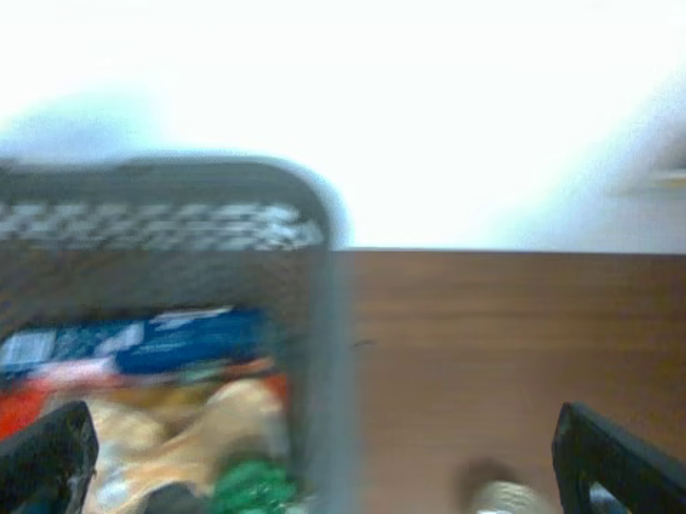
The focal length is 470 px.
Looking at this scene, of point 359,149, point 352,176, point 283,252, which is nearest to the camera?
point 283,252

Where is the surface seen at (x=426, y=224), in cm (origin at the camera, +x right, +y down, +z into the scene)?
(11.0, -4.3, 62.0)

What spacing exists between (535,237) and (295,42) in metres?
0.429

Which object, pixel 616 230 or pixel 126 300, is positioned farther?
pixel 616 230

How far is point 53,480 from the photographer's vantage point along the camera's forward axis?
7.9 centimetres

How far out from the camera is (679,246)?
2.180 feet

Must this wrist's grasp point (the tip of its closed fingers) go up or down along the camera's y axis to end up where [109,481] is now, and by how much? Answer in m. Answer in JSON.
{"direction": "down", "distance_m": 0.176}

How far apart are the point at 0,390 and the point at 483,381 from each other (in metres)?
0.552

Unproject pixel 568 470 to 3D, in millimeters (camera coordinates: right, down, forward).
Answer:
(44, 41, 91)

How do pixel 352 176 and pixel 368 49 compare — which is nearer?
pixel 368 49

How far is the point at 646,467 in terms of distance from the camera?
0.070m

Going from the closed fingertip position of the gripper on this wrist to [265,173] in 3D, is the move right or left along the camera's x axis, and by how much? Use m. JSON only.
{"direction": "left", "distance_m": 0.059}

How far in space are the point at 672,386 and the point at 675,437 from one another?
6.4 cm

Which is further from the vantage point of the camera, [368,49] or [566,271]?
[566,271]

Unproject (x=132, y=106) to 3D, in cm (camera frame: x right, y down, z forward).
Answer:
(-20.8, -14.9, 44.8)

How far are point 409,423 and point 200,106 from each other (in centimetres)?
41.6

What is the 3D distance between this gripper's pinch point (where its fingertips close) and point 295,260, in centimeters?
34.5

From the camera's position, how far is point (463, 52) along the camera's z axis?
1.306ft

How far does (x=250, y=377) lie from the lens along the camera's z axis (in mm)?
500

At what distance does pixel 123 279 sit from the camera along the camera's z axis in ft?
1.569

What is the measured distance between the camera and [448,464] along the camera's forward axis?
52.3 centimetres

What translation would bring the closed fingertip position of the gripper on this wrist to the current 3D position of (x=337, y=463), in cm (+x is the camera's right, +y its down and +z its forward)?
(0.1, 8.1, 16.5)

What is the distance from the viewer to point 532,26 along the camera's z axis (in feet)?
1.238

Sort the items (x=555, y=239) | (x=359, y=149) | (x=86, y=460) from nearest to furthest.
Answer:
(x=86, y=460) < (x=359, y=149) < (x=555, y=239)

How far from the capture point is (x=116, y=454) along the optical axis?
0.435m

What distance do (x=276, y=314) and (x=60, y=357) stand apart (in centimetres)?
22.7

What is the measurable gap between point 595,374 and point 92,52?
655mm
